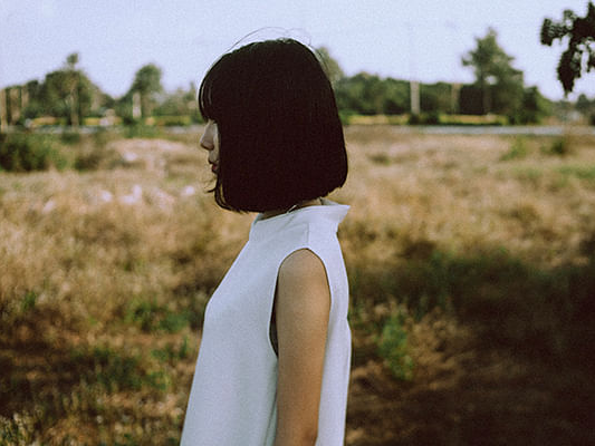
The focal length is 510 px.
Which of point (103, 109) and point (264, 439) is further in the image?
point (103, 109)

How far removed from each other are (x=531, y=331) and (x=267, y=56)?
3898 millimetres

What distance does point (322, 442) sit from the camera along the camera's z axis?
1.15m

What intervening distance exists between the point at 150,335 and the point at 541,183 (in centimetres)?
836

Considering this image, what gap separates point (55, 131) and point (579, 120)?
18.7m

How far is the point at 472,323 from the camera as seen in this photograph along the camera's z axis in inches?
174

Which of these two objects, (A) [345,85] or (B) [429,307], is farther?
(A) [345,85]

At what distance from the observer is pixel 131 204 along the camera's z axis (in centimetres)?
577

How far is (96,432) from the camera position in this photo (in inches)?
104

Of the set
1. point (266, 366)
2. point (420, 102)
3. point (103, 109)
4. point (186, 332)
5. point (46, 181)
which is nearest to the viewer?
point (266, 366)

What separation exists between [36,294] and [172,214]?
250 cm

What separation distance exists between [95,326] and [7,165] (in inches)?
50.1

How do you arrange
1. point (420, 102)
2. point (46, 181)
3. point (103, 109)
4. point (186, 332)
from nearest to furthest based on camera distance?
1. point (186, 332)
2. point (46, 181)
3. point (103, 109)
4. point (420, 102)

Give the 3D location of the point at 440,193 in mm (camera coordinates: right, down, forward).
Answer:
(2190, -455, 7975)

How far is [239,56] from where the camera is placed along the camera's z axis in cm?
110

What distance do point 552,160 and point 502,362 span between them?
11125 millimetres

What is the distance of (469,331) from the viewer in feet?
14.0

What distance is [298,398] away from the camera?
99 cm

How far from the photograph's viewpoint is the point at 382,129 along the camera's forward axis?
54.7ft

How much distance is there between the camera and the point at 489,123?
86.7 ft

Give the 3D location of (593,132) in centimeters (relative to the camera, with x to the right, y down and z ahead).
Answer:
(1051, -324, 1863)

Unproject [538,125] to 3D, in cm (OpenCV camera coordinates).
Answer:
(1228, -498, 2663)

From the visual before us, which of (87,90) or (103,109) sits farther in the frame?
(103,109)
